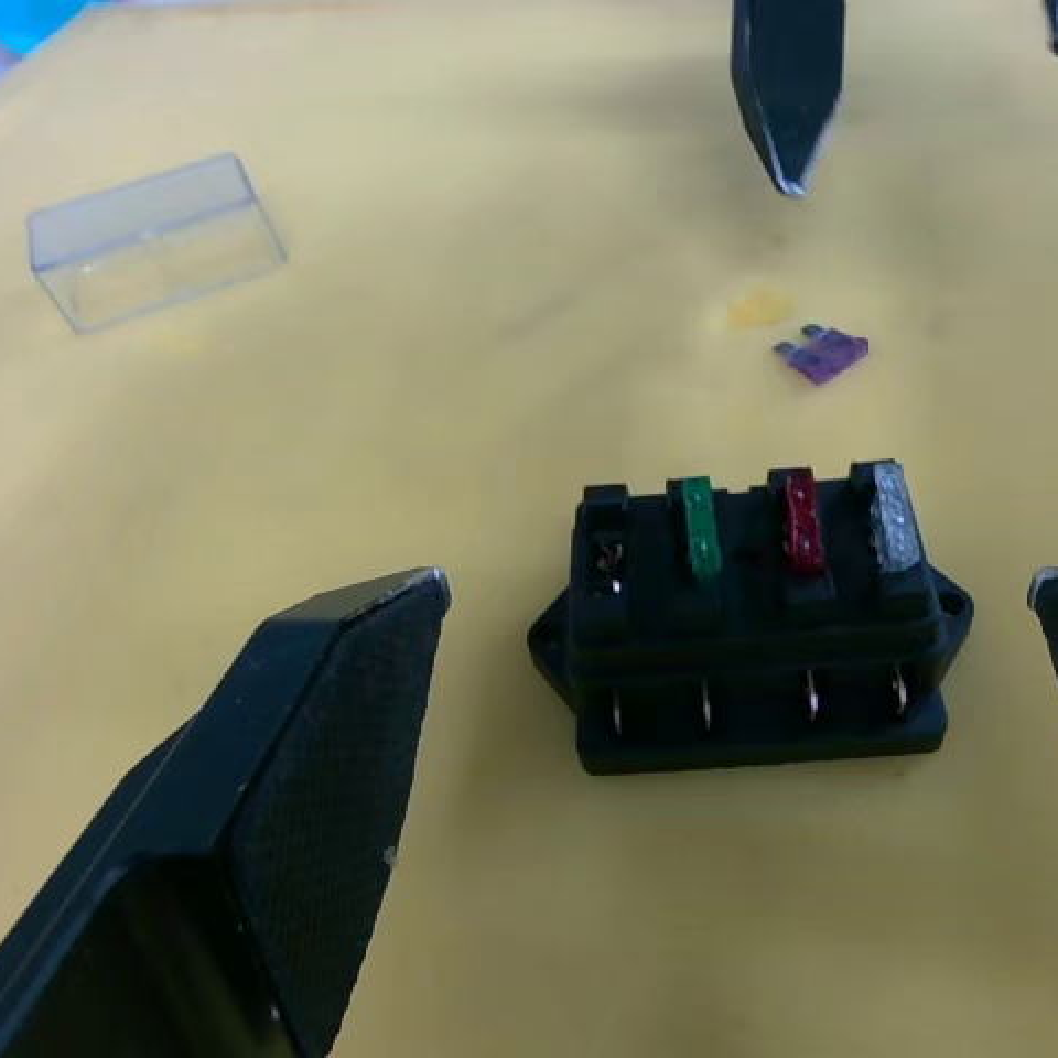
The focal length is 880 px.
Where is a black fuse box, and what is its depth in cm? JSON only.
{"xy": [759, 607], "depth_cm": 14.0}
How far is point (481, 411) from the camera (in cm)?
21.5
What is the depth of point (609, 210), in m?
0.267
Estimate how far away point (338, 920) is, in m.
0.071
